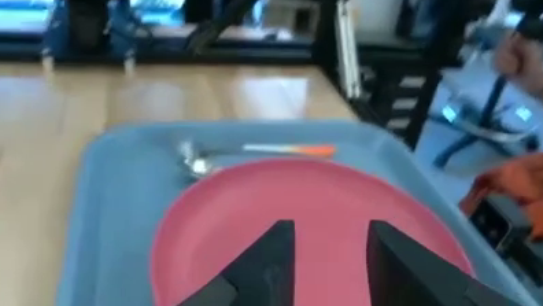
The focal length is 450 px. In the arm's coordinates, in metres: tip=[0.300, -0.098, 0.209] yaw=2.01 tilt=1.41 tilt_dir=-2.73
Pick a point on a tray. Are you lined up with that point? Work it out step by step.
Tray: at (133, 180)
Spot straight below the gripper: below the picture
Gap right in the picture ≈ -0.137 m
Gap up in the picture ≈ 0.287 m
Picture right, in the arm's axes = (cos(yaw), sin(yaw)) = (cos(2.01), sin(2.01)) = (-0.425, 0.905)
Picture up, in the arm's axes = (-sin(yaw), cos(yaw)) = (-0.905, -0.425)
Move = gap right × picture right + gap up × picture up = -0.137 × (-0.425, 0.905) + 0.287 × (-0.905, -0.425) = (-0.202, -0.246) m
New position = tip + move = (0.300, -0.098) + (-0.202, -0.246) = (0.098, -0.344) m
Distance to move = √((-0.202)² + (-0.246)²) = 0.318 m
Lined up (within 0.02 m)? 0.318 ≥ 0.02, so no
